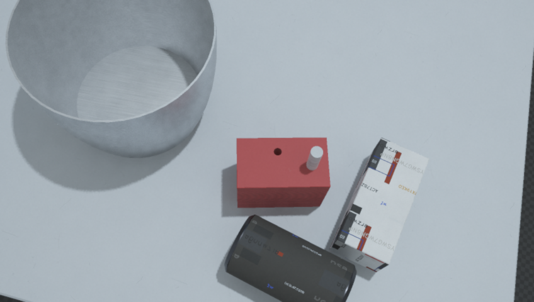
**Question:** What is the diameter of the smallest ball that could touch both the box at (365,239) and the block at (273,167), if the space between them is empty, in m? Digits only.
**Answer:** 0.03

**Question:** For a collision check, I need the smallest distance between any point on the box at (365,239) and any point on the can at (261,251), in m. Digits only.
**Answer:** 0.01

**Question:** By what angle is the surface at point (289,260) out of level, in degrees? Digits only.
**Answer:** 2

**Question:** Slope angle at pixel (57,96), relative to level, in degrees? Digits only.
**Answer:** 77

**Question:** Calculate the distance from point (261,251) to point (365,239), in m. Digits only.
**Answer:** 0.11

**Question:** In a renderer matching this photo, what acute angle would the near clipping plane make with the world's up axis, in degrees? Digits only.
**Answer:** 68

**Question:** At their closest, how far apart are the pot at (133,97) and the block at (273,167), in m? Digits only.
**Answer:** 0.05

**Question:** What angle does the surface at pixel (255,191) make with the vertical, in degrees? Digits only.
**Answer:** 0

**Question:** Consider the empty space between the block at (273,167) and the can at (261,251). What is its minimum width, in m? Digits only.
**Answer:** 0.02

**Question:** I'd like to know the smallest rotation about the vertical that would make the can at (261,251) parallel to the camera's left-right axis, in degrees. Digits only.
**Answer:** 27

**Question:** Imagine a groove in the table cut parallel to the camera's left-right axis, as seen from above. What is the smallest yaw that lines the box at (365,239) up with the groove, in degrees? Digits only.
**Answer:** 64

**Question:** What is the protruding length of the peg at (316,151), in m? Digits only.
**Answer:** 0.04

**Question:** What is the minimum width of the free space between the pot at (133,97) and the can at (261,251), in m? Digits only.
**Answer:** 0.11

